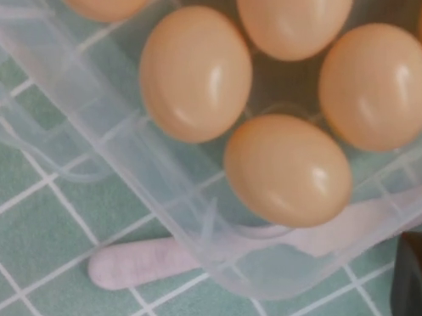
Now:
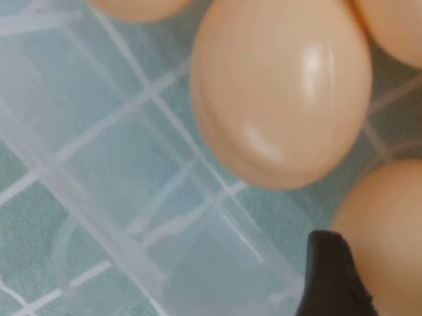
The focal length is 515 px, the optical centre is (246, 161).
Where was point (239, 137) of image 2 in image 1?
out of view
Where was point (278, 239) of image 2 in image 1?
[118, 86]
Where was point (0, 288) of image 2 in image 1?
out of view
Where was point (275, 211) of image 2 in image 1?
[115, 63]
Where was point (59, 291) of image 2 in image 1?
out of view
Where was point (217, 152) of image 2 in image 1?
out of view
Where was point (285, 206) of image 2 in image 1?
[122, 60]
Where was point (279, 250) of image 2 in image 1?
[119, 94]
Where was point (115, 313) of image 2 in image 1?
out of view
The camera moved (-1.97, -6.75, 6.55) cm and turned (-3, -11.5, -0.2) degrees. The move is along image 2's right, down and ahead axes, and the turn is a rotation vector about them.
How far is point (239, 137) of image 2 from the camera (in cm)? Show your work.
In image 1: out of view, so can't triangulate
Estimated depth ≈ 11.1 cm
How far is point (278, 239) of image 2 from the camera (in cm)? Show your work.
In image 1: (118, 86)
Lens distortion: small
With the camera's turn undone = (118, 86) rotated by (3, 11.5, 0.2) degrees = (224, 60)
Disparity in y = 60 − 239 = -179 px
Pixels from centre = 60 − 161 = -101 px
Depth = (focal length × move down − pixels from centre × move ahead) / disparity = (515 × (-6.75) − (-101) × 6.55) / (-179) = (-3476.25 − (-661.55)) / (-179) = -2814.7 / (-179) = 15.7 cm
